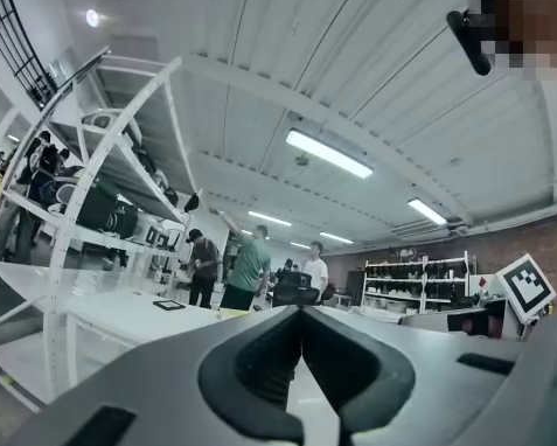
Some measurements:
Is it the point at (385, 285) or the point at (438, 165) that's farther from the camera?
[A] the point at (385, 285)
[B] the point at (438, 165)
A
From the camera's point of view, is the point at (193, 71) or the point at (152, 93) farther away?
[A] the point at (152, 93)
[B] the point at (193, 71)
B
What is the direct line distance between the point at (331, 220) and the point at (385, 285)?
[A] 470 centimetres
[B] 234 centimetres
B
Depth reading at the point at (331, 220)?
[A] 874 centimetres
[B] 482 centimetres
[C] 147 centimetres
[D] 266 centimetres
B
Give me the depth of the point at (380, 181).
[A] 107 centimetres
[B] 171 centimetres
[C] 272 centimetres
C
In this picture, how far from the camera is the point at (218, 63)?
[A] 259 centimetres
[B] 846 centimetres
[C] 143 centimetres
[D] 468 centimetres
C
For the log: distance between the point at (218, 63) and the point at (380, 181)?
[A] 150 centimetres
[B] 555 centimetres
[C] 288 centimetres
C
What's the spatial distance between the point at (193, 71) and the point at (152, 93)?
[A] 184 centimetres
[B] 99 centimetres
B
